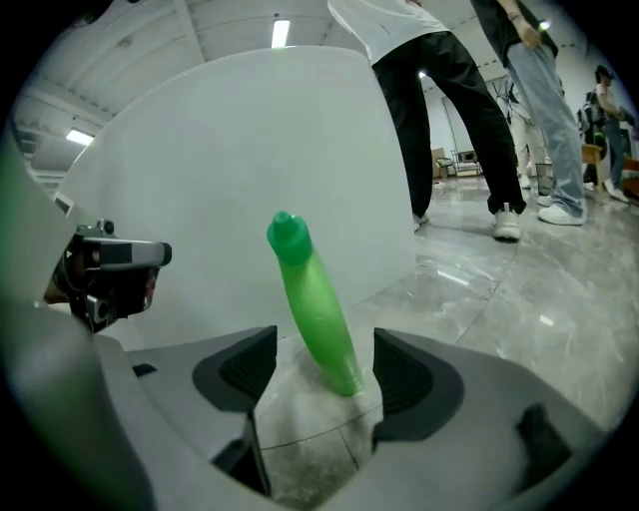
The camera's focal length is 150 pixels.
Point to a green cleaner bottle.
<314, 298>
